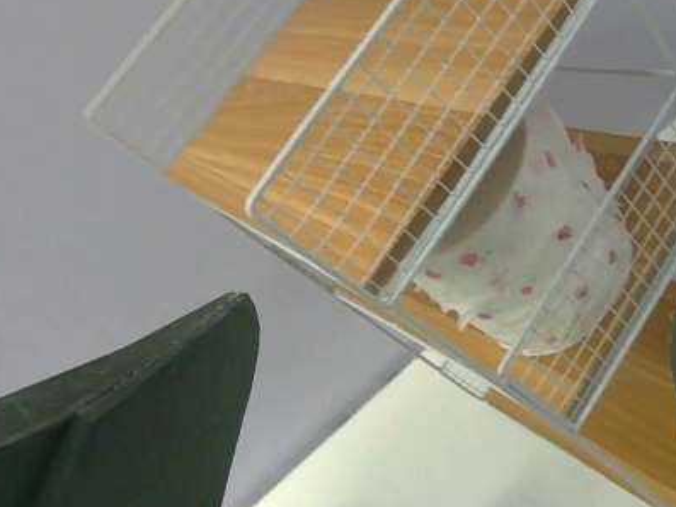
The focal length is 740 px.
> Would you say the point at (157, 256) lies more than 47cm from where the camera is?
yes
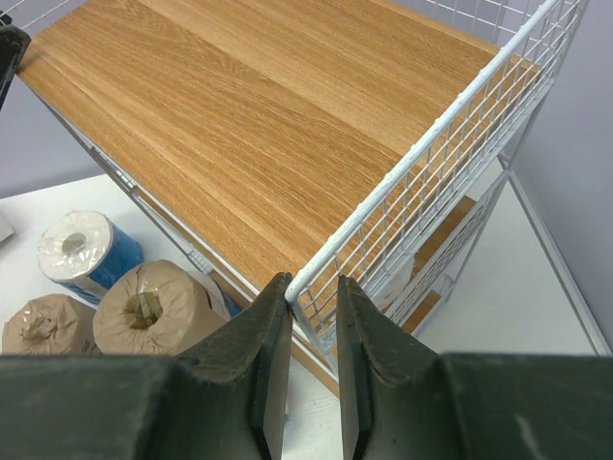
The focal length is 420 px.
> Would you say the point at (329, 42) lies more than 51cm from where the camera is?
no
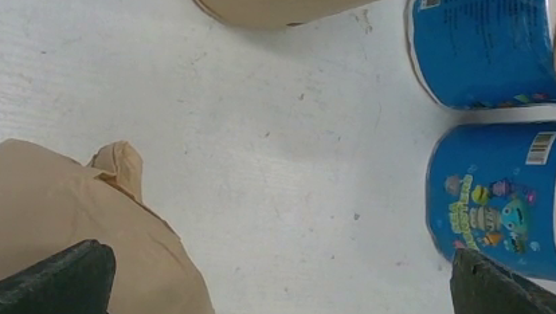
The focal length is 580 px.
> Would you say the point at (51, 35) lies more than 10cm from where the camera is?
yes
